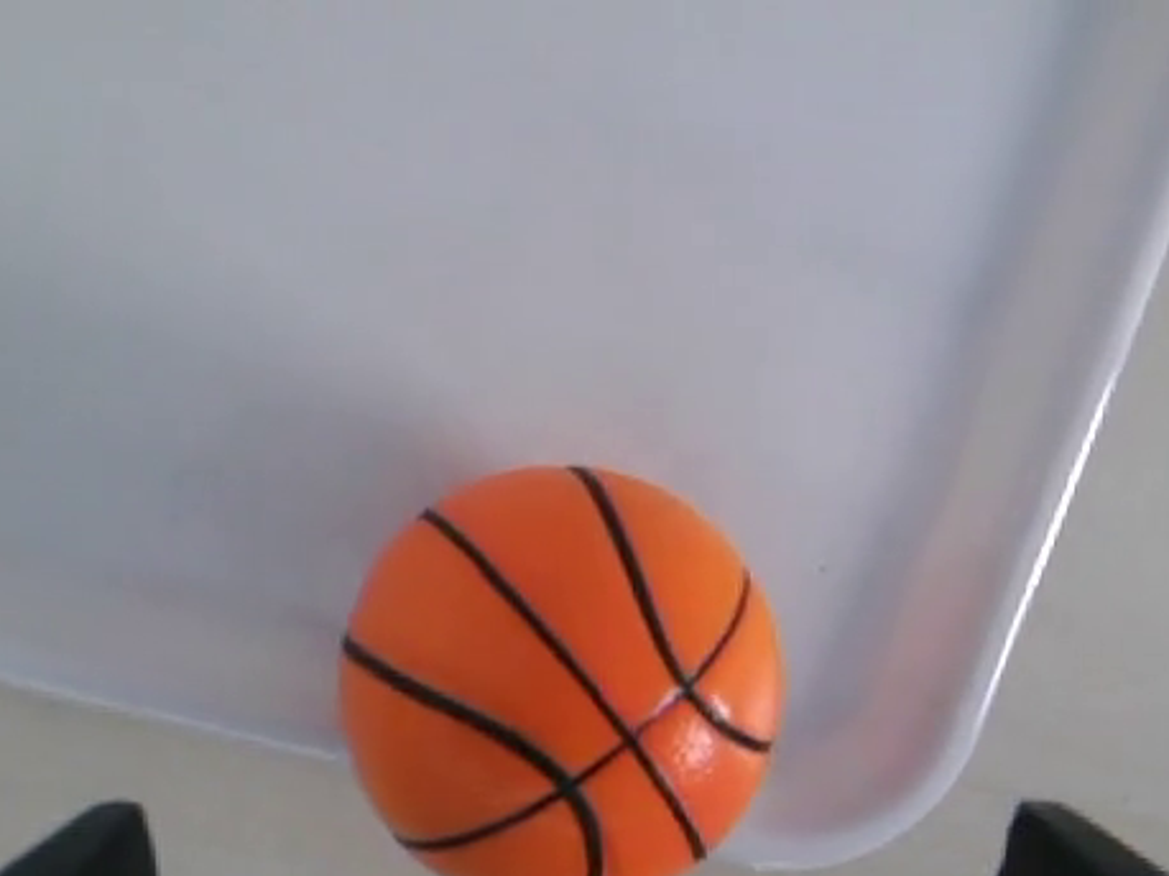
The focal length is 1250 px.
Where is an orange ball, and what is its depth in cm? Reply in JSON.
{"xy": [560, 688], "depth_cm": 14.3}
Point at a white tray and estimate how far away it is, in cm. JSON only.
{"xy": [164, 294], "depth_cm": 18.7}
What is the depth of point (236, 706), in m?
0.20
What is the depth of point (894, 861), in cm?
21.6
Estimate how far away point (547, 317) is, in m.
0.19
